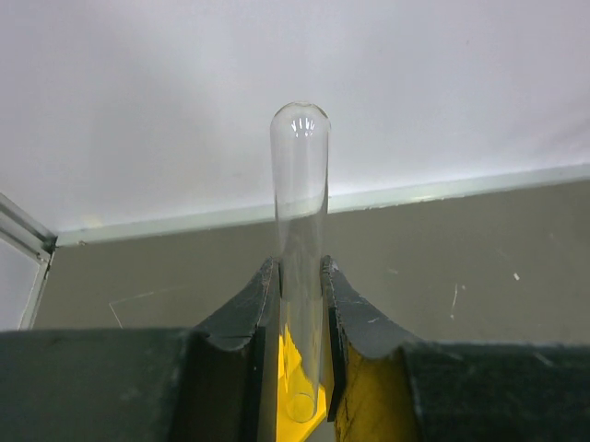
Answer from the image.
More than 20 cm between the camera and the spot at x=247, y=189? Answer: yep
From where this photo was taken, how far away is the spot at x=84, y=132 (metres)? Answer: Around 0.373 m.
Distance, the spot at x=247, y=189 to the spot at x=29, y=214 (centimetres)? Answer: 28.6 cm
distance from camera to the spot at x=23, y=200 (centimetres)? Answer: I'd estimate 44.3 cm.
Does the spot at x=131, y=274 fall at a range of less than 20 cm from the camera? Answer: nope
